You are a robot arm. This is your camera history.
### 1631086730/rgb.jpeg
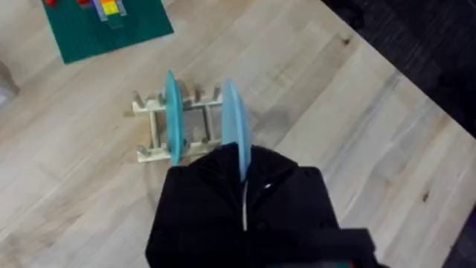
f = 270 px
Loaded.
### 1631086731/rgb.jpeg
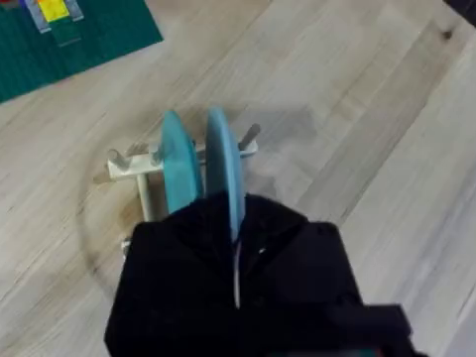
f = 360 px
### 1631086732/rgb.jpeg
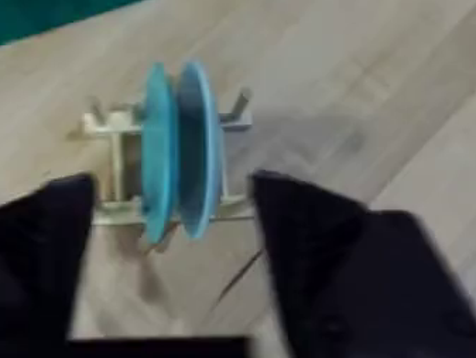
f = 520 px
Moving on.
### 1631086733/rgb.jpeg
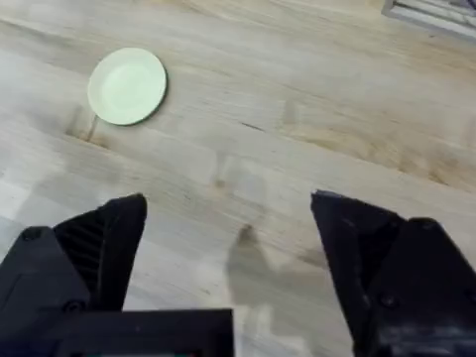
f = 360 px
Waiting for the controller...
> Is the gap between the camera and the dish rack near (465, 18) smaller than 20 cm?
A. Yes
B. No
B. No
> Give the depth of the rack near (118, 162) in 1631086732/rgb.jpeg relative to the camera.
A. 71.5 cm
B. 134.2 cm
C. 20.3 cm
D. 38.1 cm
D. 38.1 cm
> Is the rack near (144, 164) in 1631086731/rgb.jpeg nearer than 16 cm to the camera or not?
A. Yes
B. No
B. No
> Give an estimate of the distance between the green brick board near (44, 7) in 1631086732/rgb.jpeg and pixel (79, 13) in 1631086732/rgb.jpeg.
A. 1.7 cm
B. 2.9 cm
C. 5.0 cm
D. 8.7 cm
B. 2.9 cm
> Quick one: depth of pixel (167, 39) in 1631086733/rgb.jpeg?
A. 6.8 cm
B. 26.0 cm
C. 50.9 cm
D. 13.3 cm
C. 50.9 cm
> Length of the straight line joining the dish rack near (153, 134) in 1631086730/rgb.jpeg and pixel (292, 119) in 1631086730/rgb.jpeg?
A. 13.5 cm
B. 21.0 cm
B. 21.0 cm
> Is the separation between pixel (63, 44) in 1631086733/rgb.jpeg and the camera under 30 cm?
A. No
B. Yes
A. No
